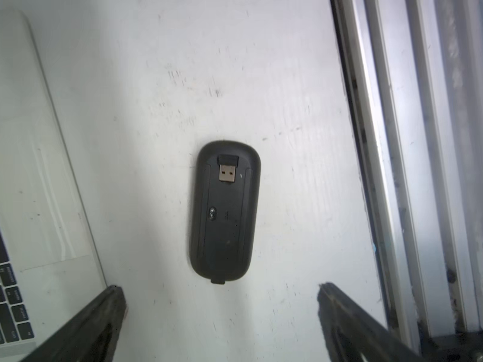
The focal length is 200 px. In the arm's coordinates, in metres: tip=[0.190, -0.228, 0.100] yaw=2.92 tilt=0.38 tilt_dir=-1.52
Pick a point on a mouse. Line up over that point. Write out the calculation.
Mouse: pixel (223, 212)
Where the gripper would land: (231, 235)
Gap right in the image ≈ -0.006 m
Gap up in the image ≈ 0.018 m
Image right, in the arm's axes = (cos(yaw), sin(yaw)) = (cos(2.92), sin(2.92)) = (-0.976, 0.220)
Image up, in the arm's axes = (-sin(yaw), cos(yaw)) = (-0.220, -0.976)
Move = gap right × image right + gap up × image up = -0.006 × (-0.976, 0.220) + 0.018 × (-0.220, -0.976) = (0.002, -0.019) m
Goal = tip + move = (0.190, -0.228) + (0.002, -0.019) = (0.192, -0.247) m
Distance to move = √(0.002² + (-0.019)²) = 0.019 m
Lined up before moving (within 0.02 m)? 0.019 < 0.02, so yes
